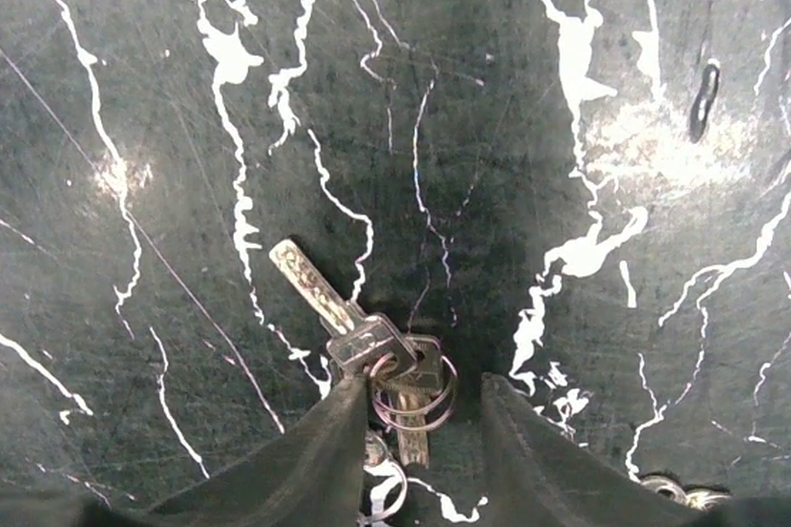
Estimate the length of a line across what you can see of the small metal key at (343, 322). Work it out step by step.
Actual size ≈ 4.0 cm
Edges: (271, 250), (396, 375)
Size in the image = √((396 - 271)² + (375 - 250)²) = 177 px
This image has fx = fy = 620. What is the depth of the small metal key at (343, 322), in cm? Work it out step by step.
Depth = focal length · actual size / size in the image = 620 · 4.0 / 177 = 14.0 cm
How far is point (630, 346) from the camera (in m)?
0.14
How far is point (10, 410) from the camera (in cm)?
16.9
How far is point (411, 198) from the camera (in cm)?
12.9
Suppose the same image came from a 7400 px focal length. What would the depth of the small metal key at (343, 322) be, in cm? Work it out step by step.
Depth = focal length · actual size / size in the image = 7400 · 4.0 / 177 = 167.2 cm
